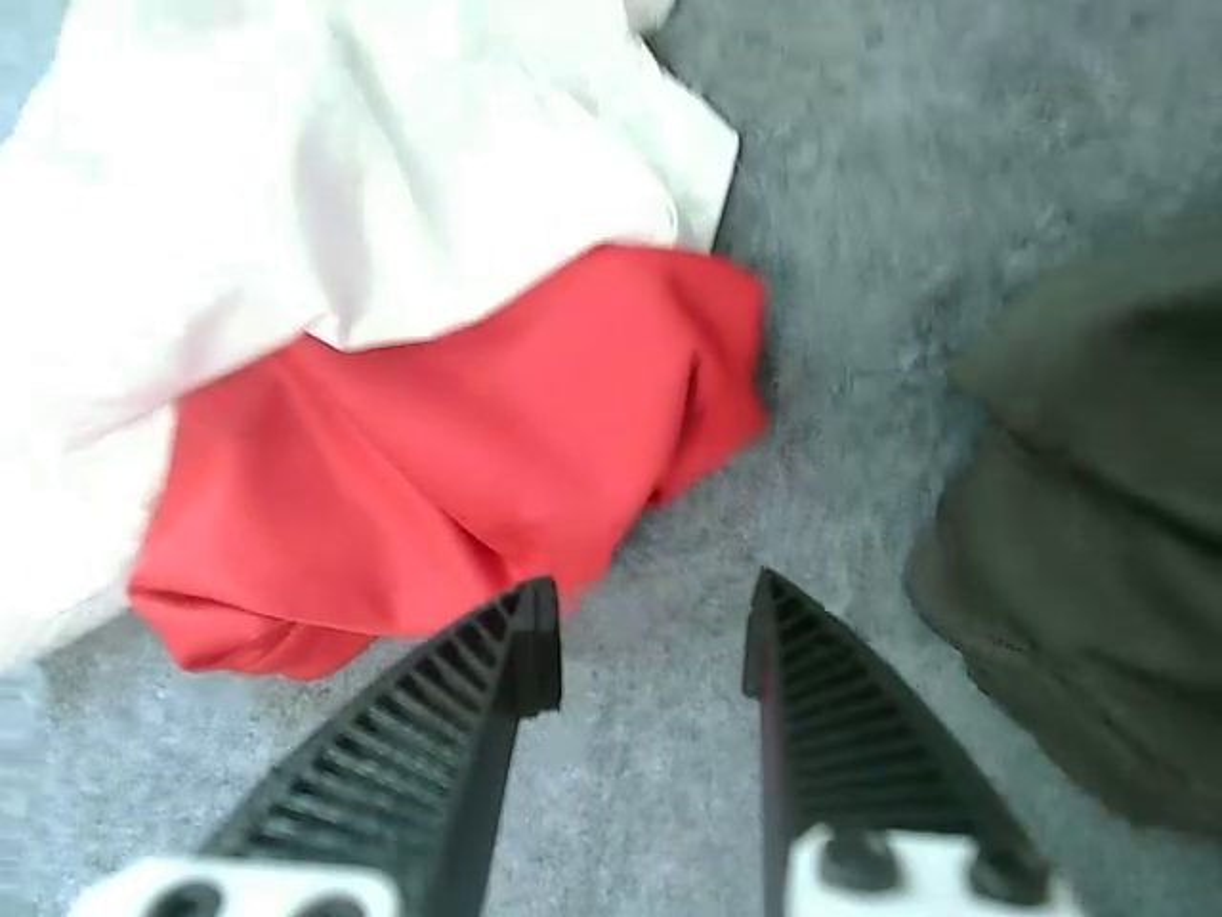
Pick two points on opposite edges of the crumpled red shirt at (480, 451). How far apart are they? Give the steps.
True span ≈ 18.0 cm
Edge pixels: (136, 563), (757, 361)
Span in pixels = sqrt((757 - 136)^2 + (563 - 361)^2) = 653 px
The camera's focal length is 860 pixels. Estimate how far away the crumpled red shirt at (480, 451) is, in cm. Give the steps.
Depth = focal length * true span / span in pixels = 860 * 18.0 / 653 = 23.7 cm
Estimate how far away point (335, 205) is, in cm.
21.1
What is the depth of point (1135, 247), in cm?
24.3
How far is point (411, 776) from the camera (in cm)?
9.0
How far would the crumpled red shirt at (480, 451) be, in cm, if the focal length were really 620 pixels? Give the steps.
Depth = focal length * true span / span in pixels = 620 * 18.0 / 653 = 17.1 cm
